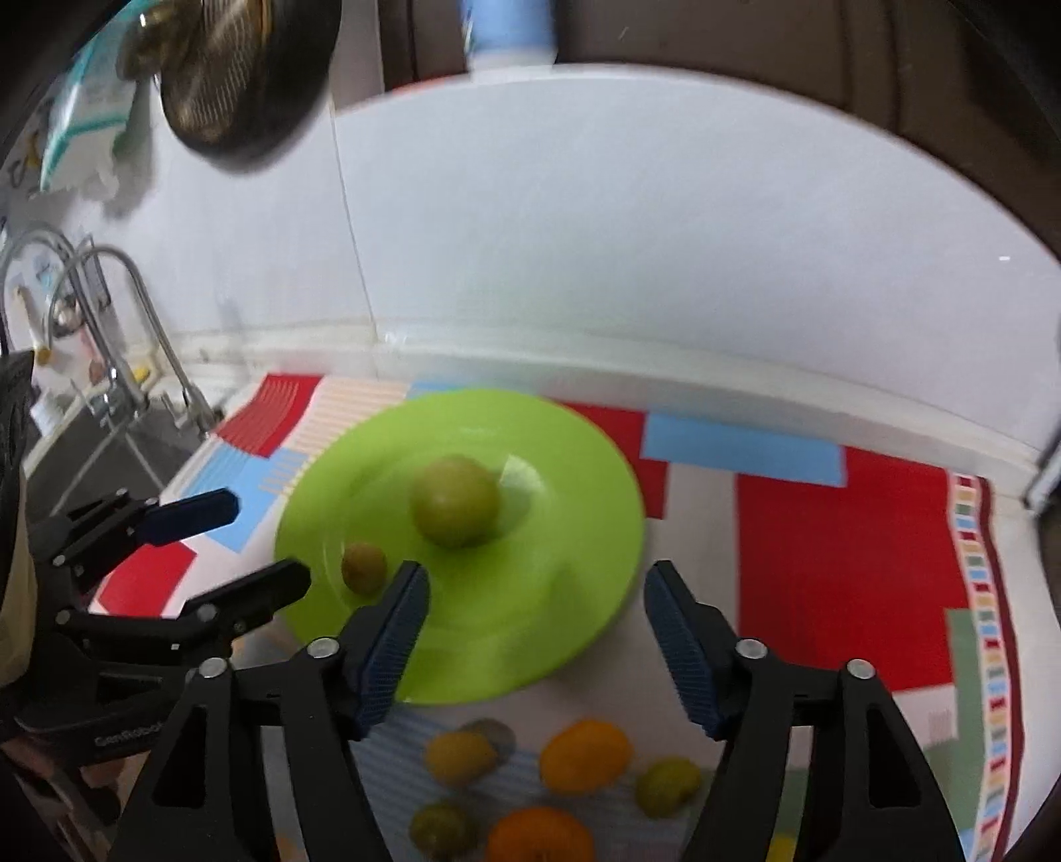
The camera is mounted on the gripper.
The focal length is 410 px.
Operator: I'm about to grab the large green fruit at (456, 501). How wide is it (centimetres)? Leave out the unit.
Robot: 5.0
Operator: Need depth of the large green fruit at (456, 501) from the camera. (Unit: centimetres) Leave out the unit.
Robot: 20.9
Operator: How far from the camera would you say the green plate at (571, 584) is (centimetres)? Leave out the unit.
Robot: 19.6
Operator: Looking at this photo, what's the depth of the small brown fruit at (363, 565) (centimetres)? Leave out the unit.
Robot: 19.3
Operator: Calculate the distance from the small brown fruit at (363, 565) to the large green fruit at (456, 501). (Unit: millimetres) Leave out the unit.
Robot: 60
